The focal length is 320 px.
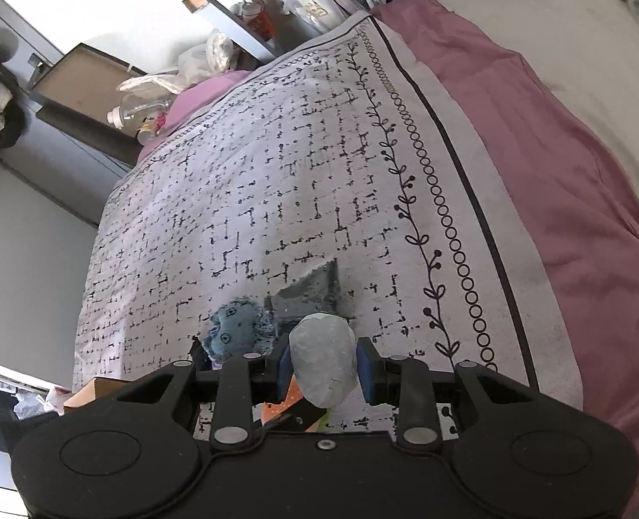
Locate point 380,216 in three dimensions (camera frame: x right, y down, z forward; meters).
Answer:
(0.054, -0.038, 0.282)

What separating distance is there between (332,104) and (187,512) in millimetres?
432

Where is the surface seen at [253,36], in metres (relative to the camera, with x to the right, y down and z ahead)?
(-0.158, -0.526, 0.617)

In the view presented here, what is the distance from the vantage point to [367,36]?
1.393ft

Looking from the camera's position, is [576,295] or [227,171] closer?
[576,295]

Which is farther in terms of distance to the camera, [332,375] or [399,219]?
[399,219]

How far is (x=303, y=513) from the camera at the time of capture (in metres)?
0.038

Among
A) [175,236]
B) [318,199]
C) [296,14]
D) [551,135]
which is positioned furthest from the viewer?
[296,14]

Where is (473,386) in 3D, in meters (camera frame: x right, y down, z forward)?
(0.040, 0.033, 0.073)

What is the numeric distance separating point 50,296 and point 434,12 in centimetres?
179.1

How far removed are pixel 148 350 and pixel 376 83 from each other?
47.1cm

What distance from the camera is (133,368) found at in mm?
395

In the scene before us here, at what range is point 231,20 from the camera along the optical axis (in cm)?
52.8

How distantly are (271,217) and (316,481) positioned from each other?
1.031ft

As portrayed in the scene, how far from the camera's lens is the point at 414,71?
0.351 meters

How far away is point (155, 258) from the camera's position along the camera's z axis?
18.12 inches

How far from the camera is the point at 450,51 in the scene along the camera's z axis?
12.59 inches

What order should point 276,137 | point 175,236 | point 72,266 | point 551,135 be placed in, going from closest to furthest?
point 551,135 → point 276,137 → point 175,236 → point 72,266

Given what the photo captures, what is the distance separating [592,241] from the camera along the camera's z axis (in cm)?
16.6

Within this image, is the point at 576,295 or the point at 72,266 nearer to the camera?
the point at 576,295

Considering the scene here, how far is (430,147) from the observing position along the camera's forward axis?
0.290 meters

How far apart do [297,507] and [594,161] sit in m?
0.278

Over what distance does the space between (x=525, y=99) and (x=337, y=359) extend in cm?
28.4
